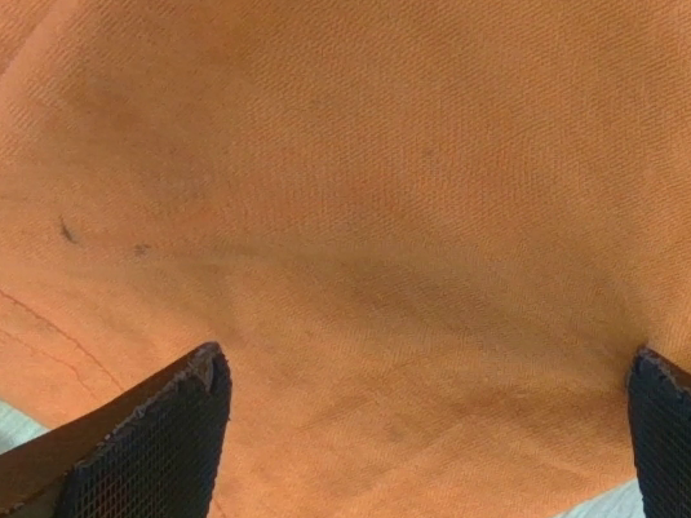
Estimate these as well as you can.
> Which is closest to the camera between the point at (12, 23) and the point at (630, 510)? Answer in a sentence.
That would be the point at (12, 23).
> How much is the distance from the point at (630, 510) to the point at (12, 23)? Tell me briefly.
approx 147 mm
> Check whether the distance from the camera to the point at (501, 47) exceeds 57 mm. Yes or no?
yes
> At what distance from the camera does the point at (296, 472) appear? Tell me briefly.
Depth: 172 mm.
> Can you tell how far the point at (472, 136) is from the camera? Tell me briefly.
Close to 121 mm.
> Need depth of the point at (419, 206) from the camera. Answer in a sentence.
The depth is 128 mm.
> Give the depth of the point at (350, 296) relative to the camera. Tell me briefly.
Maybe 143 mm.
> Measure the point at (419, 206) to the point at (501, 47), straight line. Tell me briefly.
Close to 27 mm.
